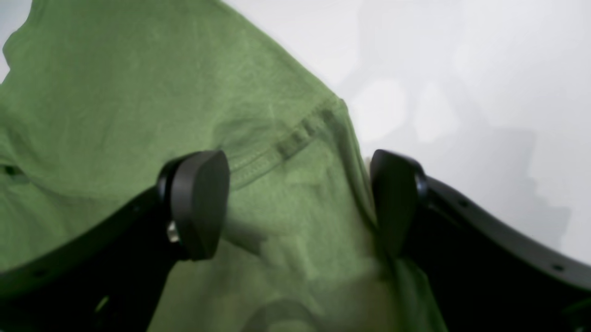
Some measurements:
Quick one: depth of the surface at 556,203 in mm? Answer in JSON.
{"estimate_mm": 95}
How much distance separates the camera from the surface at 369,79 in mm? Answer in JSON.
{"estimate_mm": 105}
What's the distance between the surface at 449,66 and the surface at 533,151 in mm? Answer in JSON.
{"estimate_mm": 45}
